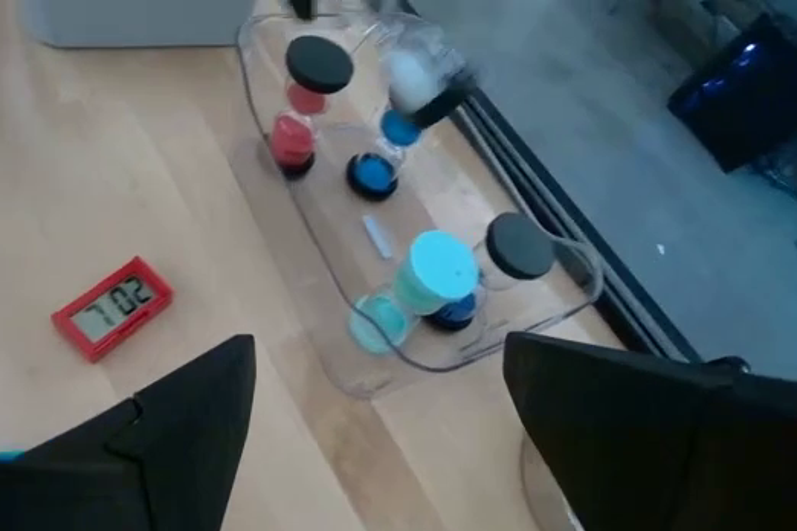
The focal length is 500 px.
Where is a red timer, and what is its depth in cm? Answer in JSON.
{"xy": [103, 318], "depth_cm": 29.7}
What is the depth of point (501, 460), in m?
0.35
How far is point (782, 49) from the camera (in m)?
2.02
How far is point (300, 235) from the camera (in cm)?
38.2
